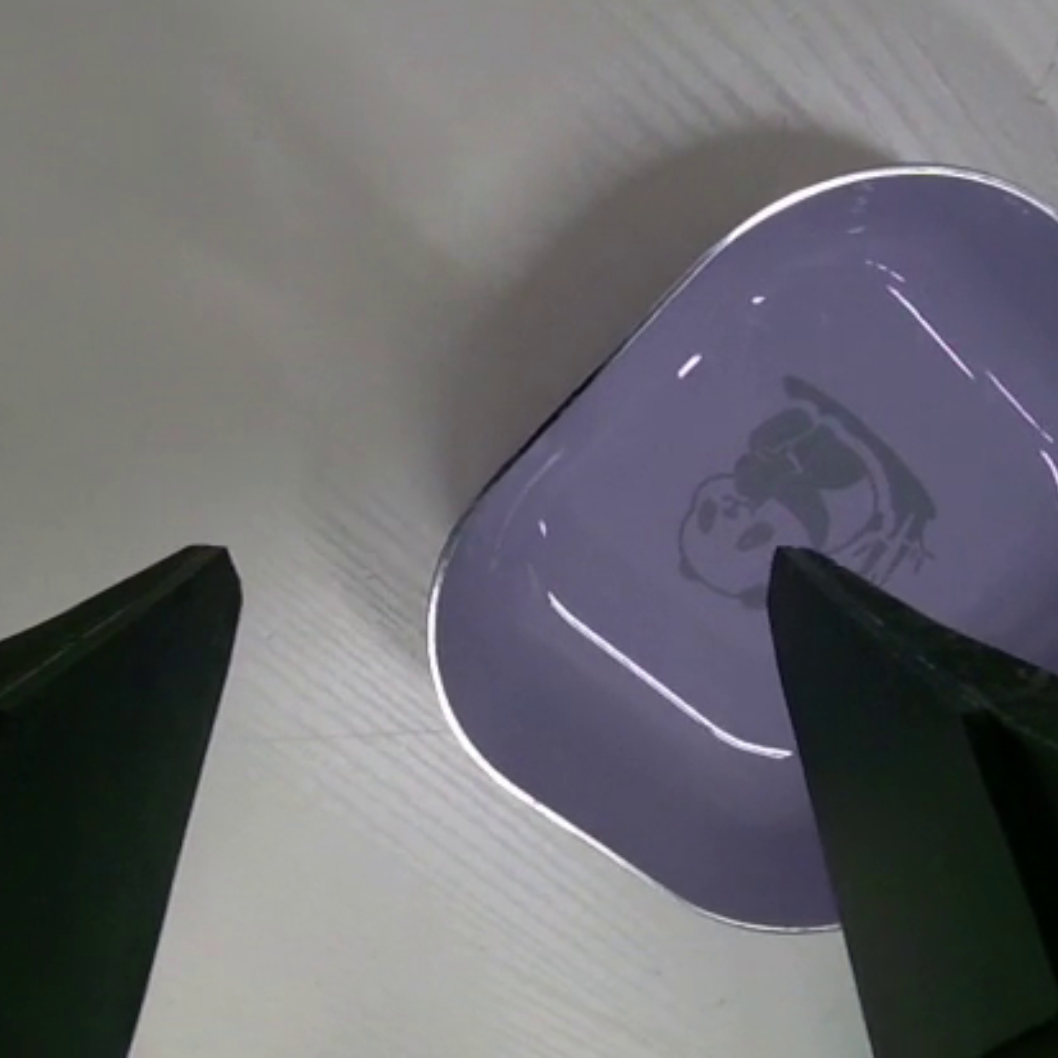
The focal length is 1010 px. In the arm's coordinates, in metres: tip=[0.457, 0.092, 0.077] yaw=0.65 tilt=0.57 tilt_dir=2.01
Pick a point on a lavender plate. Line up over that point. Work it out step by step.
Lavender plate: at (903, 380)
Going straight down, the gripper lands at: (471, 443)
Gap right in the image ≈ 0.088 m
Gap up in the image ≈ 0.011 m
Image right, in the arm's axes = (cos(yaw), sin(yaw)) = (cos(0.65), sin(0.65)) = (0.796, 0.605)
Image up, in the arm's axes = (-sin(yaw), cos(yaw)) = (-0.605, 0.796)
Move = gap right × image right + gap up × image up = 0.088 × (0.796, 0.605) + 0.011 × (-0.605, 0.796) = (0.063, 0.062) m
Goal = tip + move = (0.457, 0.092) + (0.063, 0.062) = (0.520, 0.154) m
Length of the move = √(0.063² + 0.062²) = 0.088 m
Lined up to begin with (within 0.02 m)? 0.088 ≥ 0.02, so no
